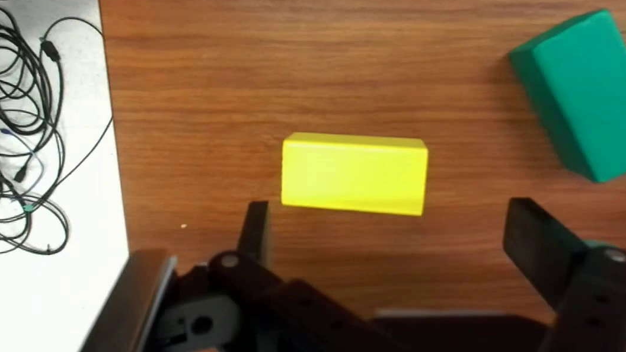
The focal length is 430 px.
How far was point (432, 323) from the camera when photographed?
0.093 metres

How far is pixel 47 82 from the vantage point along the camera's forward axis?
3.408ft

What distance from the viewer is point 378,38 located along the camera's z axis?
208 mm

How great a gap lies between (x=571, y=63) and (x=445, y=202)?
8.9 centimetres

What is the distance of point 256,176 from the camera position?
235 mm

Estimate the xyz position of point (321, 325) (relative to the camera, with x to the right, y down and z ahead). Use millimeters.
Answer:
(2, 29, 84)

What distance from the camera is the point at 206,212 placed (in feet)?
0.804

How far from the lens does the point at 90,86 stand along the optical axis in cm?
102.5

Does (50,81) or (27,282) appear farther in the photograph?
(27,282)

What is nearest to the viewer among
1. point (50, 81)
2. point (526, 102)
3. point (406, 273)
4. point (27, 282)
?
point (526, 102)

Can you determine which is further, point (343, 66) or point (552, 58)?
point (343, 66)

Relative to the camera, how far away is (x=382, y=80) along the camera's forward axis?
213 millimetres

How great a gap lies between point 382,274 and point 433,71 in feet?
0.361

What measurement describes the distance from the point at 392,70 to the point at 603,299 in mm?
144

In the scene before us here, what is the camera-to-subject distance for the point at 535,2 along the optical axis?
0.194 metres

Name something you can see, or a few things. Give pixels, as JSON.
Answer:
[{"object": "yellow block", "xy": [354, 176]}]

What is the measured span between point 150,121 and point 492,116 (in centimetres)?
17.7

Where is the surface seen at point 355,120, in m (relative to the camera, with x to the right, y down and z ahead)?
(0.022, -0.028, 0.219)
